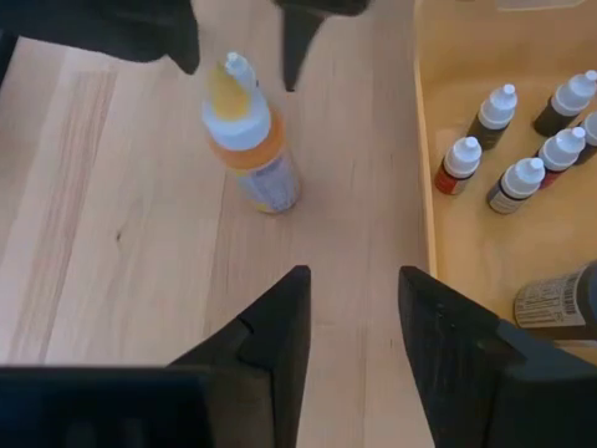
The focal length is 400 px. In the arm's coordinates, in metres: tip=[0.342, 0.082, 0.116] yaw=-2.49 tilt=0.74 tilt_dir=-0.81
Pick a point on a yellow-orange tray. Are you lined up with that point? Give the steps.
Yellow-orange tray: at (465, 249)
Where the gripper would land if lowered vertically: (359, 338)
Offset right in the picture ≈ 0.061 m
Offset up in the picture ≈ 0.049 m
Picture right, in the arm's axes = (cos(yaw), sin(yaw)) = (cos(-2.49), sin(-2.49)) = (-0.795, -0.606)
Picture up, in the arm's axes = (-sin(yaw), cos(yaw)) = (0.606, -0.795)
Move = offset right × picture right + offset up × picture up = 0.061 × (-0.795, -0.606) + 0.049 × (0.606, -0.795) = (-0.019, -0.076) m
Goal = tip + move = (0.342, 0.082) + (-0.019, -0.076) = (0.323, 0.006) m
Distance to move = √((-0.019)² + (-0.076)²) = 0.078 m
Lined up (within 0.02 m)? 0.078 ≥ 0.02, so no
